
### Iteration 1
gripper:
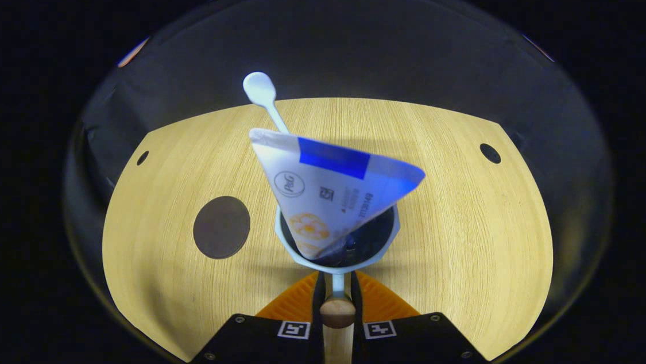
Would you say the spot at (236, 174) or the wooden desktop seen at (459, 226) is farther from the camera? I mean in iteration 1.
The spot at (236, 174)
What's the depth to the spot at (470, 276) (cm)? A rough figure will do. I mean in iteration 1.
Approximately 15 cm

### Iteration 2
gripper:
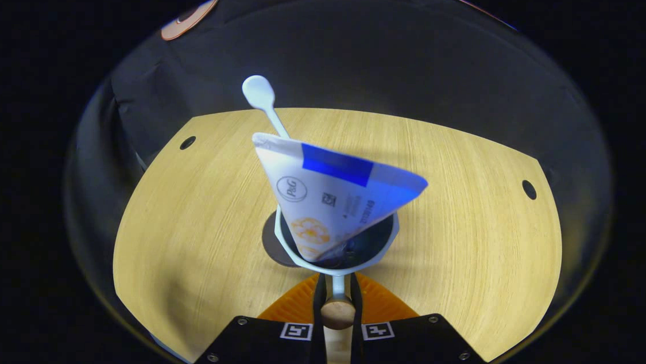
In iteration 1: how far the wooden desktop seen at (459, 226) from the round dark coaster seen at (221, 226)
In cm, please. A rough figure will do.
Approximately 32 cm
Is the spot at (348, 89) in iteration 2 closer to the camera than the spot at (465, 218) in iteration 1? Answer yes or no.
No
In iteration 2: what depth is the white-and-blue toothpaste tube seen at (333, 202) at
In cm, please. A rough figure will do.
Approximately 6 cm
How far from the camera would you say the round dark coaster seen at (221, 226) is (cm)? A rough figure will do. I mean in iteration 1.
Approximately 22 cm
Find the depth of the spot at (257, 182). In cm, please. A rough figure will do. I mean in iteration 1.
Approximately 25 cm
